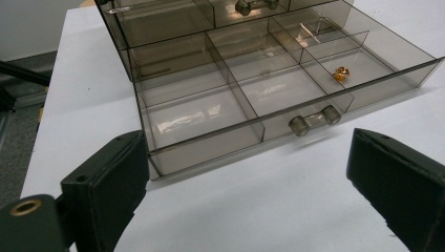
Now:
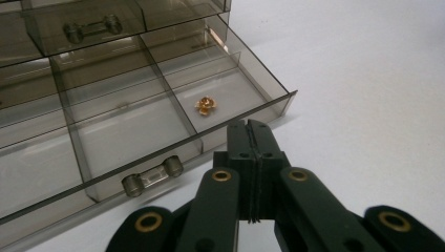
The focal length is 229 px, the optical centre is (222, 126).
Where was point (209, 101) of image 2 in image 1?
[345, 70]
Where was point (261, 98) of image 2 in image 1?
[391, 72]
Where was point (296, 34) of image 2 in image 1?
[415, 19]
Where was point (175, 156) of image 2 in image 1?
[332, 106]
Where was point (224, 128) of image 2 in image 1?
[375, 86]
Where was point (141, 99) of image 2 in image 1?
[278, 69]
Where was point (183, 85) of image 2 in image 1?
[311, 60]
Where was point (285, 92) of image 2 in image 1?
[432, 58]
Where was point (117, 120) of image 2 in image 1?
[261, 84]
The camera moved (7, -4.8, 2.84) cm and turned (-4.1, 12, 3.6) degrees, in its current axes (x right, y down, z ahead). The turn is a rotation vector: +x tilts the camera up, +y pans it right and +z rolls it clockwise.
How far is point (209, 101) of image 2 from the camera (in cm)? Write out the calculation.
In image 1: (345, 70)
Lens distortion: small
Without the rotation = (345, 70) rotated by (4.1, -12, -3.6) degrees = (287, 52)
Parallax in x = 287 - 209 = 78 px
Pixels from centre = 287 - 222 = 65 px
Depth = (focal length * move right - pixels from centre * move ahead) / parallax = (229 * 7 - 65 * 2.84) / 78 = (1603 - 184.6) / 78 = 1418.4 / 78 = 18.2 cm
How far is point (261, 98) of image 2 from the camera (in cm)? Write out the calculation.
In image 1: (391, 72)
Lens distortion: small
Without the rotation = (391, 72) rotated by (4.1, -12, -3.6) degrees = (325, 54)
Parallax in x = 325 - 261 = 64 px
Pixels from centre = 325 - 222 = 103 px
Depth = (focal length * move right - pixels from centre * move ahead) / parallax = (229 * 7 - 103 * 2.84) / 64 = (1603 - 292.52) / 64 = 1310.48 / 64 = 20.5 cm
